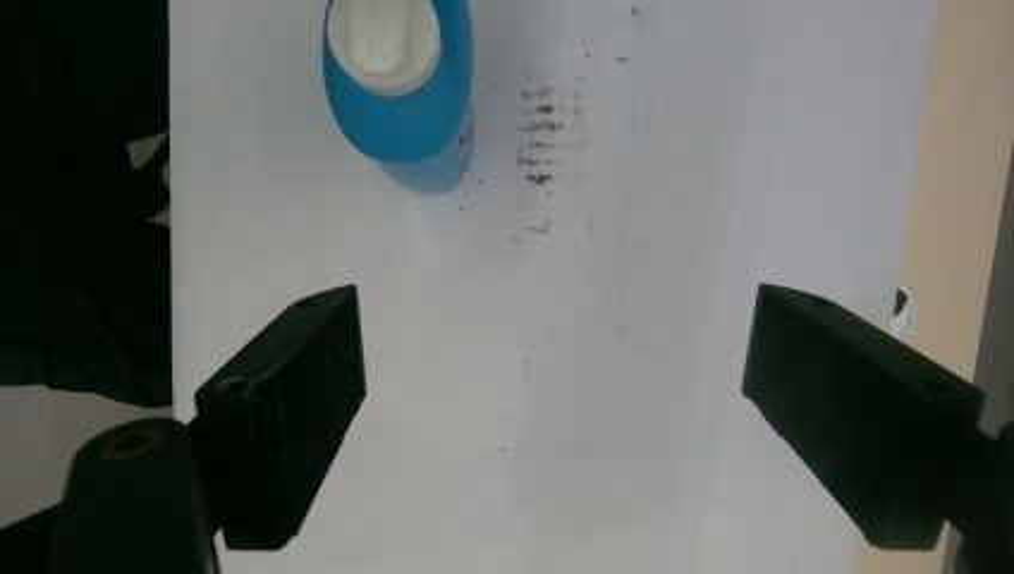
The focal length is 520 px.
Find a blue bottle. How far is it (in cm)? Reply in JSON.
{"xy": [395, 41], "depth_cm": 15.0}
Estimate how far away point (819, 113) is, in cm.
35.7
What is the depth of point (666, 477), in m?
0.379
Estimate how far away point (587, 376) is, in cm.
36.6
